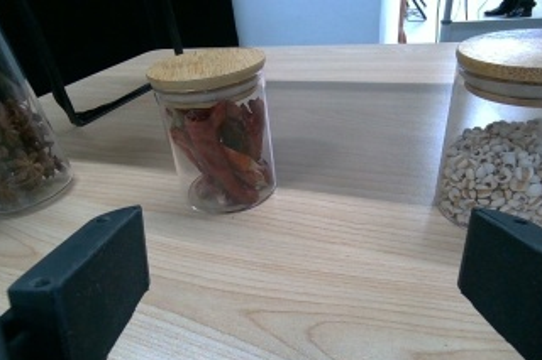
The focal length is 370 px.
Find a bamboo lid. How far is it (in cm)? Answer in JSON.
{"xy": [204, 70], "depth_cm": 22.0}
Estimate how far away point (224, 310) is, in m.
0.184
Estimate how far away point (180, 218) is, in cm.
25.4
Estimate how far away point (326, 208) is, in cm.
24.6
